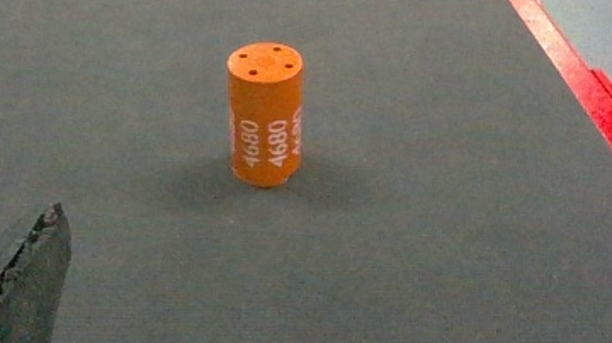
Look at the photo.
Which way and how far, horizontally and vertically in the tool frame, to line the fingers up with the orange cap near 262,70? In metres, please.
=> left: 0.023 m and down: 0.126 m
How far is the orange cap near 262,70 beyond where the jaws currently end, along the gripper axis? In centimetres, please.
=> 26.7 cm
